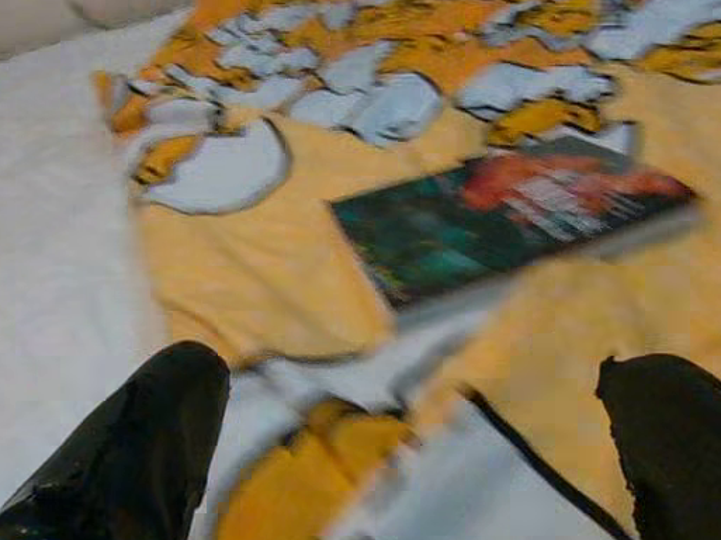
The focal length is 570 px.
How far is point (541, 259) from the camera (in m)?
0.304
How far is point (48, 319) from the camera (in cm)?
41.4
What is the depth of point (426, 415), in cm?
23.4
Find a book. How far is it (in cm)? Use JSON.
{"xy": [439, 241], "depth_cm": 33.6}
